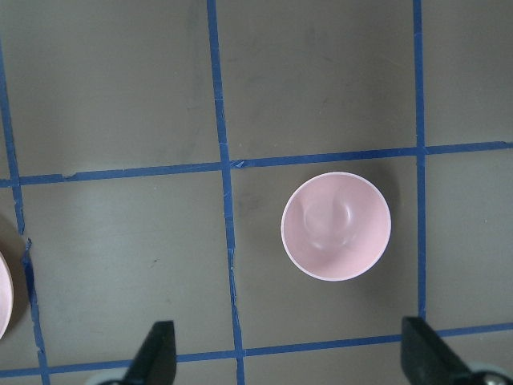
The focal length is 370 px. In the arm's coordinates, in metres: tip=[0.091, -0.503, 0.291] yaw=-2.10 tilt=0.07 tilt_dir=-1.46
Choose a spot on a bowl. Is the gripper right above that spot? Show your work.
Bowl: pixel (335, 220)
Going straight down, the gripper lands at: (257, 227)
Error right in the picture ≈ 0.093 m
Error up in the picture ≈ 0.007 m
Picture right, in the arm's axes = (cos(yaw), sin(yaw)) = (cos(-2.10), sin(-2.10)) = (-0.505, -0.863)
Picture up, in the arm's axes = (-sin(yaw), cos(yaw)) = (0.863, -0.505)
Move = error right · picture right + error up · picture up = 0.093 · (-0.505, -0.863) + 0.007 · (0.863, -0.505) = (-0.041, -0.084) m
Goal = tip + move = (0.091, -0.503) + (-0.041, -0.084) = (0.050, -0.587) m
Length of the move = √((-0.041)² + (-0.084)²) = 0.093 m
Lined up (within 0.02 m)? 0.093 ≥ 0.02, so no
